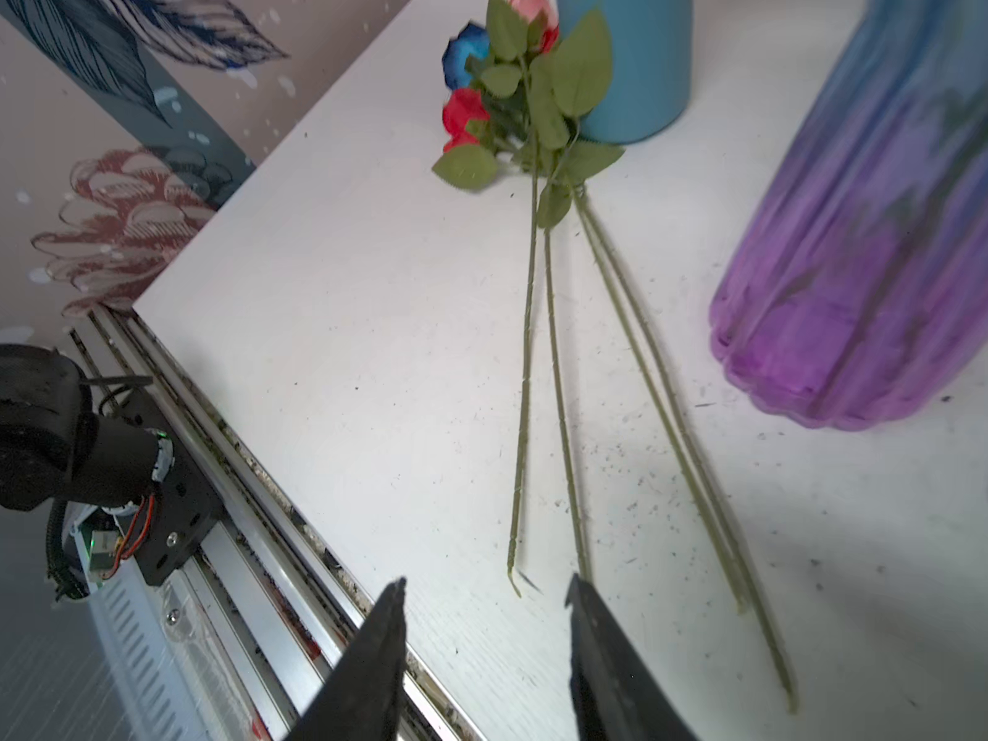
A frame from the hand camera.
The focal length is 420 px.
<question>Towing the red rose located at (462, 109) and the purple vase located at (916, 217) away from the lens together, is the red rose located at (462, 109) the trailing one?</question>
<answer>no</answer>
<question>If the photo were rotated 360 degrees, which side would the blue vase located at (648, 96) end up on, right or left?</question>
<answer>right</answer>
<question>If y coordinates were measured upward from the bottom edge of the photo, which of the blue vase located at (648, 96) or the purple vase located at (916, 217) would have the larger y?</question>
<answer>the blue vase</answer>
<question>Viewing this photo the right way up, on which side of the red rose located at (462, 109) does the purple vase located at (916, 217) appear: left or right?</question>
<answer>right</answer>
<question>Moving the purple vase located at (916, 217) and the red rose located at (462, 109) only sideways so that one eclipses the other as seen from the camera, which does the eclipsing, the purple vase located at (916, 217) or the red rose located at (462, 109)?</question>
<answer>the purple vase</answer>
